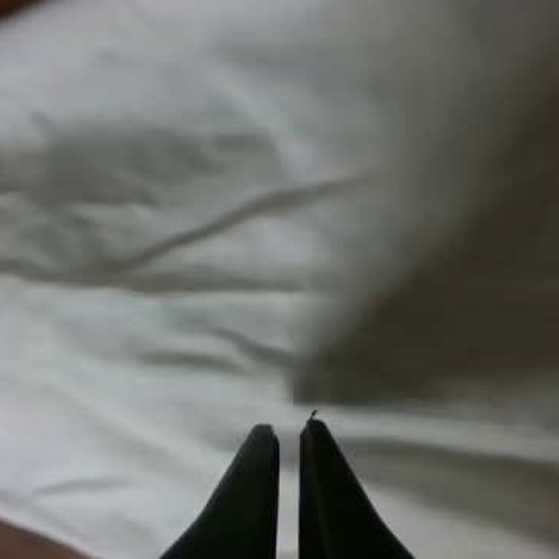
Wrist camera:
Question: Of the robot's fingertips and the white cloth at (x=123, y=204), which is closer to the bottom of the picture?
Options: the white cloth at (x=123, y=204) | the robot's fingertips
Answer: the robot's fingertips

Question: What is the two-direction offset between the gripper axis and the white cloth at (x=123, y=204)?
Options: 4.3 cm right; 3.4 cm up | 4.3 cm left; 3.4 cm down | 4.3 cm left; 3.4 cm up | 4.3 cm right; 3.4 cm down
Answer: 4.3 cm left; 3.4 cm up

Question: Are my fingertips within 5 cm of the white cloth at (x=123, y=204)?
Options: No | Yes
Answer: No

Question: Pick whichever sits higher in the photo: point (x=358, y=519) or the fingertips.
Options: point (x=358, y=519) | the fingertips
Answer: the fingertips

